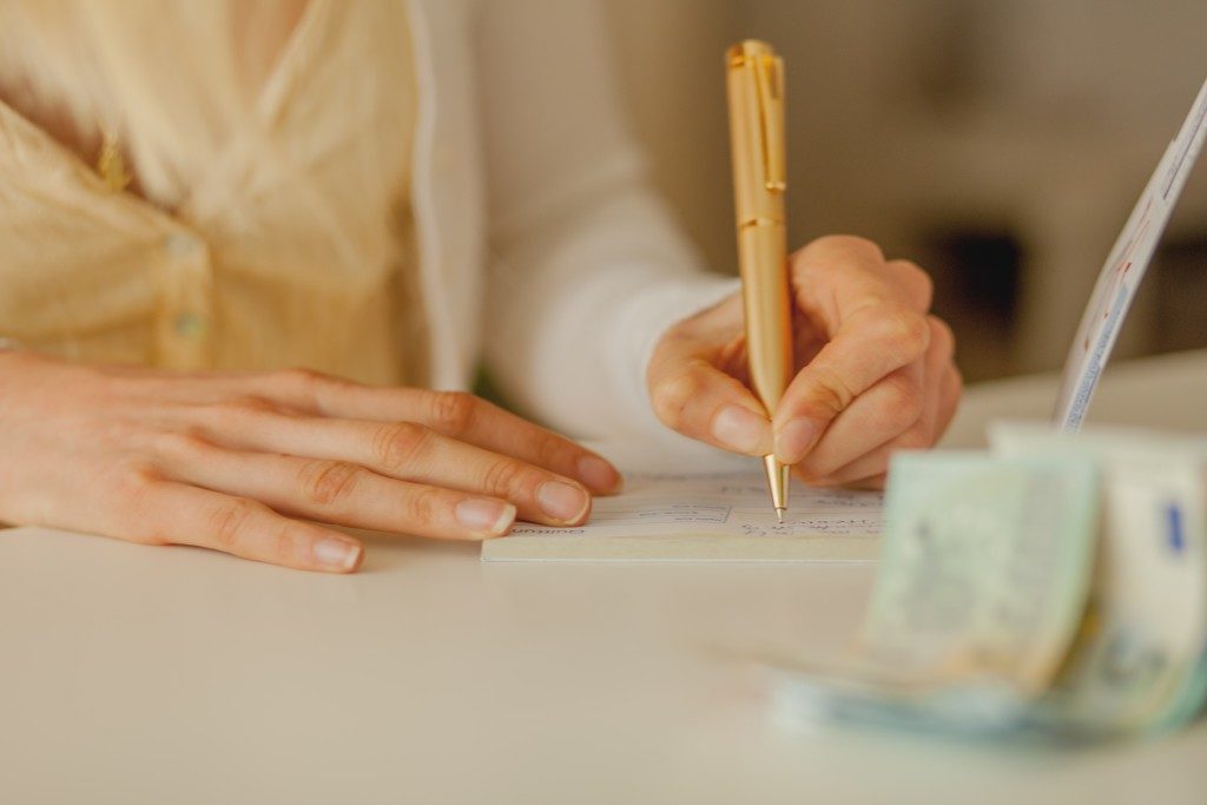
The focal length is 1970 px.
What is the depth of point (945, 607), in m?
0.398
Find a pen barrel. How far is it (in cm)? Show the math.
Position in the image: (766, 308)
Endpoints: (762, 220), (773, 411)
Apparent span = √((773 - 762)² + (411 - 220)²) = 191 px
Real span ≈ 5.6 cm
Depth = focal length · real span / apparent span = 1970 · 5.6 / 191 = 57.8 cm
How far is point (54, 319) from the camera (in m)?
0.760
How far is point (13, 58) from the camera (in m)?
0.743
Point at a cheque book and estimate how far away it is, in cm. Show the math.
Position in the image: (706, 522)
Endpoints: (482, 548), (881, 515)
Apparent span = √((881 - 482)² + (548 - 515)²) = 400 px
Real span ≈ 11.1 cm
Depth = focal length · real span / apparent span = 1970 · 11.1 / 400 = 54.7 cm
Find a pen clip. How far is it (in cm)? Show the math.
Position in the image: (770, 118)
Endpoints: (766, 53), (775, 192)
Apparent span = √((775 - 766)² + (192 - 53)²) = 139 px
Real span ≈ 4.1 cm
Depth = focal length · real span / apparent span = 1970 · 4.1 / 139 = 58.1 cm
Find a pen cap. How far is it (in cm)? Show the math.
Position in the image: (757, 130)
Endpoints: (752, 40), (764, 218)
Apparent span = √((764 - 752)² + (218 - 40)²) = 178 px
Real span ≈ 5.2 cm
Depth = focal length · real span / apparent span = 1970 · 5.2 / 178 = 57.6 cm
